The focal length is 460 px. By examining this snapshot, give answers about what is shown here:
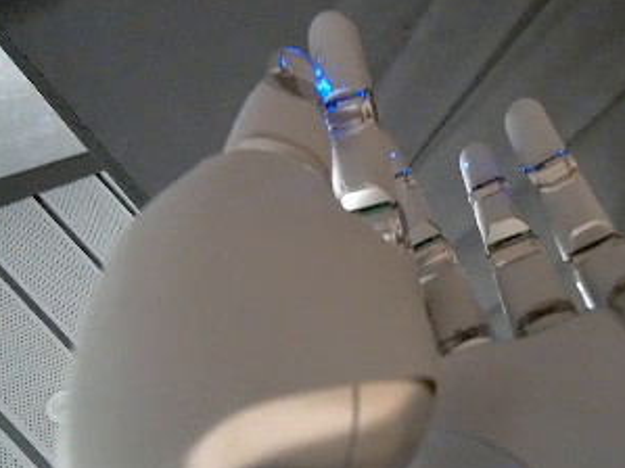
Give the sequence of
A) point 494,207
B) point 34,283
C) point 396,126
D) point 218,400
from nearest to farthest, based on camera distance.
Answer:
point 218,400
point 494,207
point 396,126
point 34,283

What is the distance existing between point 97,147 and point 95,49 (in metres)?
0.145

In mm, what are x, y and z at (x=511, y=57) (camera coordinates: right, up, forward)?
(196, 160, 429)

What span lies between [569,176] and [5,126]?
151.4 cm

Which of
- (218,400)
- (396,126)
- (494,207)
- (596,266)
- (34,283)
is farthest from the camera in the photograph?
(34,283)

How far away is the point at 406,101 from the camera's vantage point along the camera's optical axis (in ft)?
1.650

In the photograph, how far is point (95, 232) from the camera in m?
1.557

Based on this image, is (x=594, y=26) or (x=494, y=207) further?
(x=594, y=26)

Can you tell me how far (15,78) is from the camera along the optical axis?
1.270 metres

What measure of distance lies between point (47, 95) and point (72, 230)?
739 mm

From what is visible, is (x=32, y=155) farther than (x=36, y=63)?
Yes

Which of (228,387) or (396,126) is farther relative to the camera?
(396,126)

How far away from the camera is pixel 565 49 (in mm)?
401

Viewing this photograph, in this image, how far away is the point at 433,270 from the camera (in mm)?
129

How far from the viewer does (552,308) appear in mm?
103

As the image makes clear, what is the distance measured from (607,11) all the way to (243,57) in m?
0.415

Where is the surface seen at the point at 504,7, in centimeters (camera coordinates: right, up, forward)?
(18.5, 20.1, 41.9)

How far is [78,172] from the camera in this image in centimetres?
163.4

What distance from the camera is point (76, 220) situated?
1550 mm

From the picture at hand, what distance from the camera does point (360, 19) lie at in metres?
0.503

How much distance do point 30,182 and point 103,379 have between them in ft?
5.522

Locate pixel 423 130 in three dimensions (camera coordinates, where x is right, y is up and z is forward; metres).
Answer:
(0.126, 0.106, 0.503)

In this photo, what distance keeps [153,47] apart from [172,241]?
0.699 m
